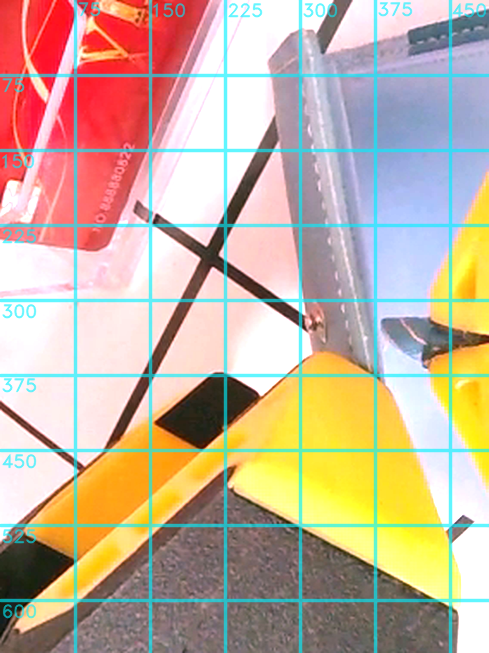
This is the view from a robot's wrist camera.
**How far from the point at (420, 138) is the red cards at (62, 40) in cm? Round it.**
8 centimeters

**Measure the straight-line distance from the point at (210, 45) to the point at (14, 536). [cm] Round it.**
12 centimeters

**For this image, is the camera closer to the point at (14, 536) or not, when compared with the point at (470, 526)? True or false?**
true

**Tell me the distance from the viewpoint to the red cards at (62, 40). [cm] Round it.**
15 centimeters

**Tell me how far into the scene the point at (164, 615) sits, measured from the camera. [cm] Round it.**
8 centimeters

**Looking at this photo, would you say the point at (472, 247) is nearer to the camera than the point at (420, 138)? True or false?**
true

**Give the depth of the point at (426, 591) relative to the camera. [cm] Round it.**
9 centimeters

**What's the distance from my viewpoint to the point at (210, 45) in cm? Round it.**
17 centimeters

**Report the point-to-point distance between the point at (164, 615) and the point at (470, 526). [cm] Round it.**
14 centimeters

